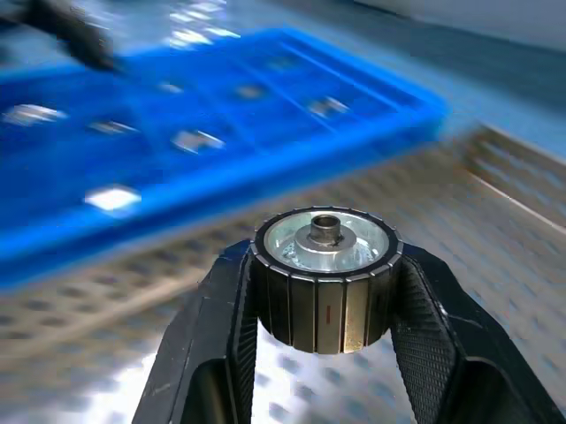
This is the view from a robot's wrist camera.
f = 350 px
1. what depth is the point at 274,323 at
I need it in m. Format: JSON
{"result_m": 0.081}
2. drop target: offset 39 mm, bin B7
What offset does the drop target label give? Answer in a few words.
39 mm
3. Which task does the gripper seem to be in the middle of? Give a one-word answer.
Sorting
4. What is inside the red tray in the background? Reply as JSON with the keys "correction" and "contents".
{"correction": "the tray is blue, not red", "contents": "small shiny objects, too blurry to identify"}
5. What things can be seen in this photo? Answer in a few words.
gripper jaws, round metal part, blue tray, perforated metal surface
